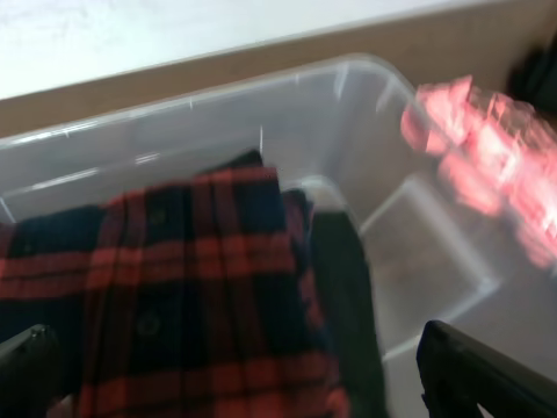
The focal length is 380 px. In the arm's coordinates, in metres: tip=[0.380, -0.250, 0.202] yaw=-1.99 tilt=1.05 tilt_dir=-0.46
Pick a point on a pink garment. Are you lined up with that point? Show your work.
Pink garment: at (510, 164)
Spot straight below the gripper: (212, 392)
Offset right in the picture ≈ 0.286 m
Offset up in the picture ≈ 0.217 m
Picture right, in the arm's axes = (cos(yaw), sin(yaw)) = (cos(-1.99), sin(-1.99)) = (-0.407, -0.913)
Picture up, in the arm's axes = (-sin(yaw), cos(yaw)) = (0.913, -0.407)
Move = offset right × picture right + offset up × picture up = 0.286 × (-0.407, -0.913) + 0.217 × (0.913, -0.407) = (0.082, -0.349) m
Target = tip + move = (0.380, -0.250) + (0.082, -0.349) = (0.462, -0.599) m
Length of the move = √(0.082² + (-0.349)²) = 0.359 m
Lined up (within 0.02 m)? 0.359 ≥ 0.02, so no
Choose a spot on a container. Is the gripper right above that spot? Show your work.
Container: at (316, 114)
Spot straight below the gripper: (212, 392)
Offset right in the picture ≈ 0.078 m
Offset up in the picture ≈ 0.209 m
Picture right, in the arm's axes = (cos(yaw), sin(yaw)) = (cos(-1.99), sin(-1.99)) = (-0.407, -0.913)
Picture up, in the arm's axes = (-sin(yaw), cos(yaw)) = (0.913, -0.407)
Move = offset right × picture right + offset up × picture up = 0.078 × (-0.407, -0.913) + 0.209 × (0.913, -0.407) = (0.159, -0.156) m
Target = tip + move = (0.380, -0.250) + (0.159, -0.156) = (0.539, -0.406) m
Length of the move = √(0.159² + (-0.156)²) = 0.223 m
Lined up (within 0.02 m)? 0.223 ≥ 0.02, so no
